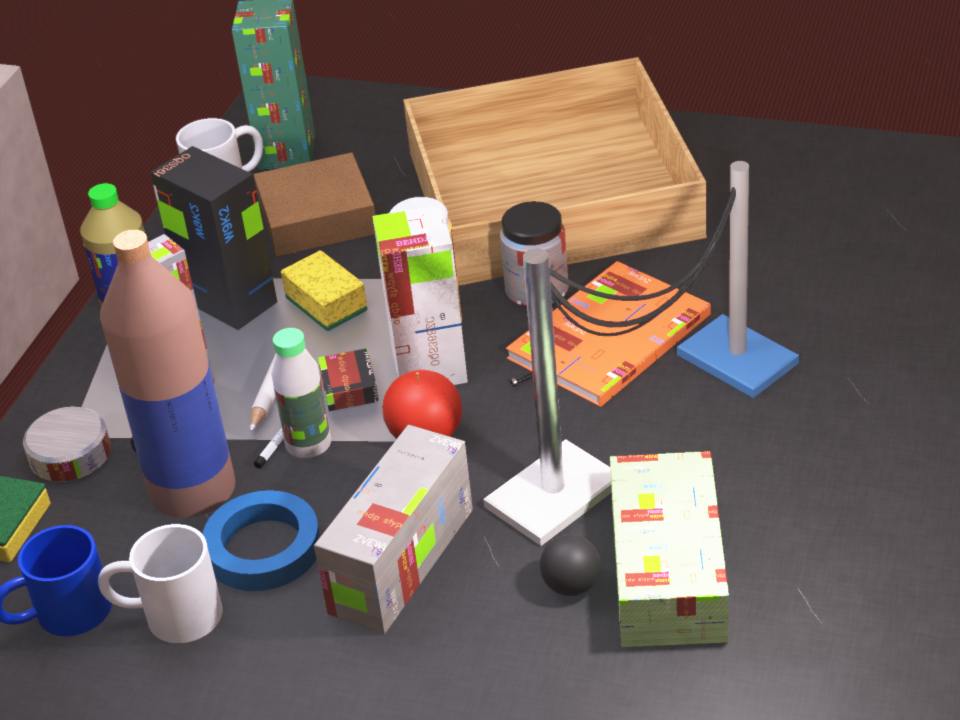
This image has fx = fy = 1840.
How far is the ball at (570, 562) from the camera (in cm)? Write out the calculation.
Actual size ≈ 5.5 cm
Endpoints: (570, 534), (570, 595)
Size in the image = 595 - 534 = 61 px
Distance = focal length · actual size / size in the image = 1840 · 5.5 / 61 = 165.9 cm
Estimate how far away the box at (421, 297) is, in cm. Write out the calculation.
Actual size ≈ 17.3 cm
Endpoints: (409, 210), (432, 370)
Size in the image = √((432 - 409)² + (370 - 210)²) = 162 px
Distance = focal length · actual size / size in the image = 1840 · 17.3 / 162 = 196.5 cm
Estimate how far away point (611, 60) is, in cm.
392.1
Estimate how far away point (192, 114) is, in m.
3.891
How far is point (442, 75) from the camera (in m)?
3.930
